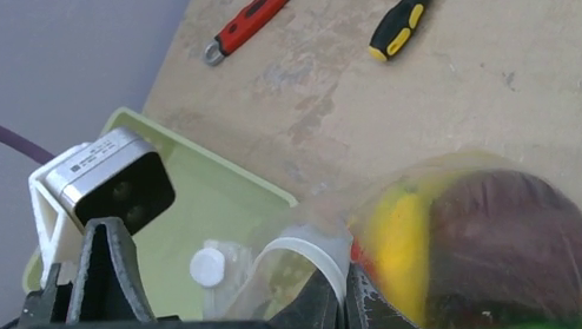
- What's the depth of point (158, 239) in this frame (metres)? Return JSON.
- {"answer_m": 0.586}
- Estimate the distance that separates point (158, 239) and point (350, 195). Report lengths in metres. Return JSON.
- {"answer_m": 0.246}
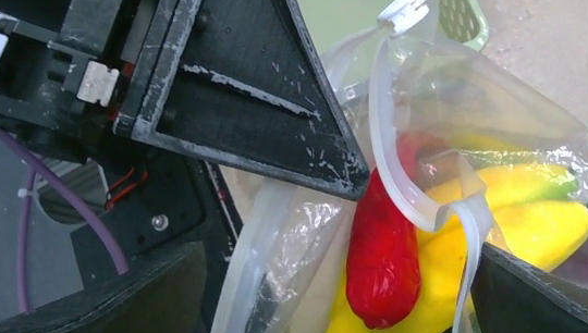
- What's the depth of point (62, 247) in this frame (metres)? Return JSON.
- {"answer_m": 0.433}
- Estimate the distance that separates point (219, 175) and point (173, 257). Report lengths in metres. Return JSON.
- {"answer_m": 0.287}
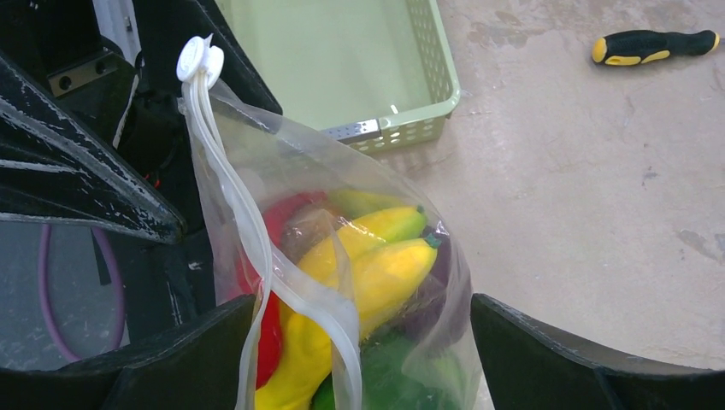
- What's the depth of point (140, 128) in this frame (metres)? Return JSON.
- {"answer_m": 0.323}
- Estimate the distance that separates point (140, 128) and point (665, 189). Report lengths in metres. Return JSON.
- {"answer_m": 0.464}
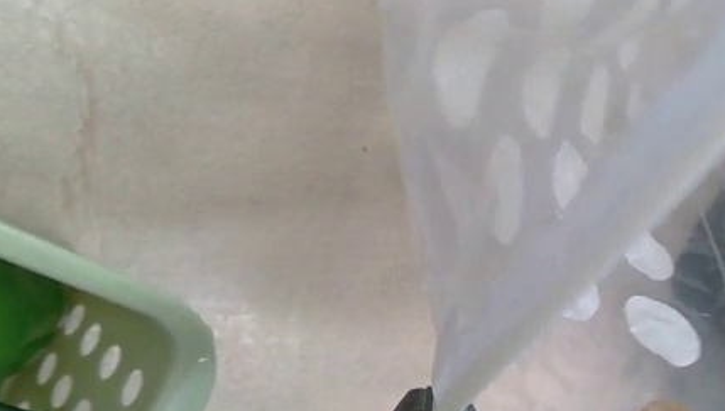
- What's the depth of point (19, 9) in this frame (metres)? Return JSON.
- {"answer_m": 0.211}
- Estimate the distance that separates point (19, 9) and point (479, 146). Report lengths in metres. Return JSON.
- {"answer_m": 0.156}
